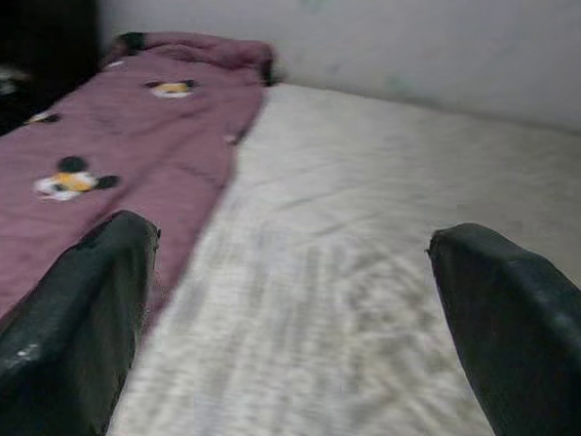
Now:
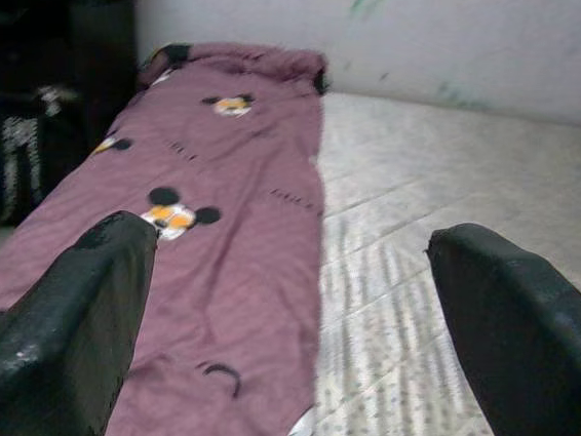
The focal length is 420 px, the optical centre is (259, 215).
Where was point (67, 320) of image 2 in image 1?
on the gripper
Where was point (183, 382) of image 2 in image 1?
hidden
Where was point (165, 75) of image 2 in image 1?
[119, 61]
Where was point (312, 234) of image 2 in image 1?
[203, 203]
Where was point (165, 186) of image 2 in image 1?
[78, 155]
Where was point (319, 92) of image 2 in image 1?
[267, 82]
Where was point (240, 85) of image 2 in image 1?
[188, 72]
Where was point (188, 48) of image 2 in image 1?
[142, 36]
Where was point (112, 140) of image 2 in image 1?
[44, 115]
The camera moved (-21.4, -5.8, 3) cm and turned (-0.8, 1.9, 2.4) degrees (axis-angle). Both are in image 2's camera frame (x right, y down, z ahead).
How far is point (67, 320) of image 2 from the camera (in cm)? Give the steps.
Same point in image 1: it moves with the camera, so can't triangulate
Depth ~ 5.9 cm
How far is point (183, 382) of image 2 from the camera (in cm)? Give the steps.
Same point in image 1: hidden, so can't triangulate
Depth ~ 44.6 cm
